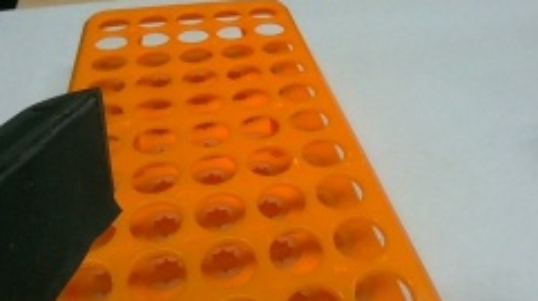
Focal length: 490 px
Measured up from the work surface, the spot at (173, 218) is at 0.046 m.
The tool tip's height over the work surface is 0.115 m.
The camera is 0.186 m above the work surface.
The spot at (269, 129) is 0.045 m above the work surface.
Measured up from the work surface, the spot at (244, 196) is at 0.048 m.
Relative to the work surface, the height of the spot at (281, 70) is 0.045 m.
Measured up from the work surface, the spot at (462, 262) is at 0.000 m.
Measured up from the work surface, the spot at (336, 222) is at 0.048 m.
